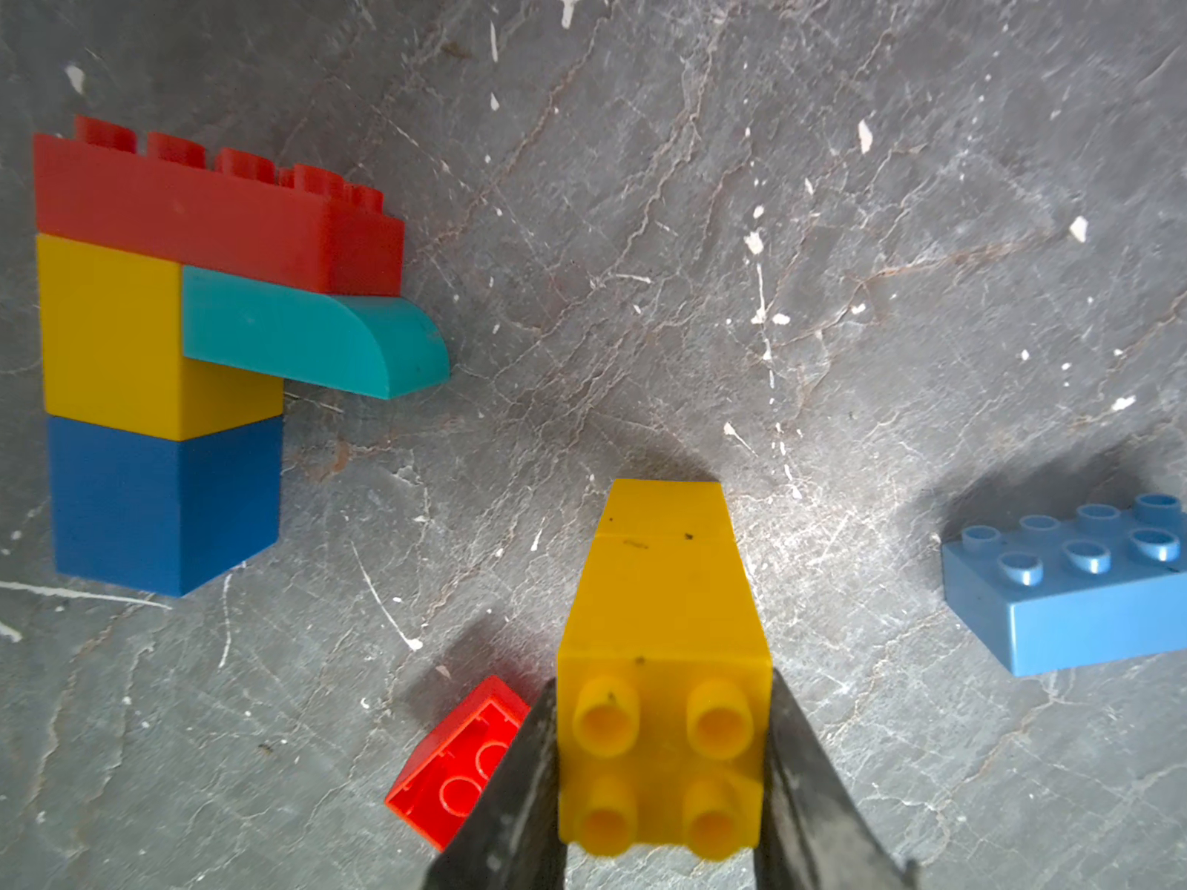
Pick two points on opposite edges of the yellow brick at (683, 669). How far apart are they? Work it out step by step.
Physical span ~ 3.0 cm
Edges: (557, 665), (771, 673)
Span in the image = sqrt((771 - 557)**2 + (673 - 665)**2) = 214 px
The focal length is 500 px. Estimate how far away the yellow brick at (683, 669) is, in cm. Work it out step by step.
Distance = focal length * physical span / span in the image = 500 * 3.0 / 214 = 7.0 cm
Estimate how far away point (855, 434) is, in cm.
14.2
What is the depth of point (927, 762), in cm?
16.4
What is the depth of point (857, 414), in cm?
14.1
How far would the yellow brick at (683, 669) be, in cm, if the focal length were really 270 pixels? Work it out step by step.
Distance = focal length * physical span / span in the image = 270 * 3.0 / 214 = 3.8 cm
